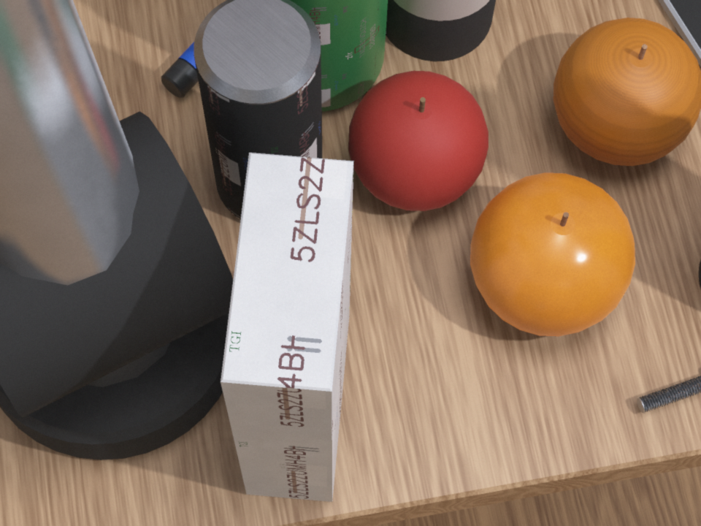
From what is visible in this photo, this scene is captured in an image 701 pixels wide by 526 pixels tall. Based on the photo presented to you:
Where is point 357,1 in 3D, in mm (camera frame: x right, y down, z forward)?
(3, -117, 667)

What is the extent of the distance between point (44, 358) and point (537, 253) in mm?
219

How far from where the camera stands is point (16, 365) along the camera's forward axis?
0.58 m

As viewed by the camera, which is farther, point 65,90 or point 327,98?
point 327,98

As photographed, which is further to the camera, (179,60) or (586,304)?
(179,60)

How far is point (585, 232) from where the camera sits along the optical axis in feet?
2.16

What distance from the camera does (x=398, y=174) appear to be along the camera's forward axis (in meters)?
0.69

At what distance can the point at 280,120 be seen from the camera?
629 millimetres

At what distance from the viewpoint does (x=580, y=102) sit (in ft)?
2.31

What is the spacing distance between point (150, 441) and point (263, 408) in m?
0.14

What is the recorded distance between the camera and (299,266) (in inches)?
21.33

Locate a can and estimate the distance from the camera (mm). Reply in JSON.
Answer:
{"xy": [258, 88], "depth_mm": 610}

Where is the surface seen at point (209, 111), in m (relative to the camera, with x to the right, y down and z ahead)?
(-0.060, -0.065, 0.640)

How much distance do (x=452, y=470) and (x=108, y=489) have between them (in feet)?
0.52

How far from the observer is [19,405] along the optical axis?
596mm

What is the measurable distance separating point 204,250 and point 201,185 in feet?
0.50

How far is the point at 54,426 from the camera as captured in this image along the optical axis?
0.66 m
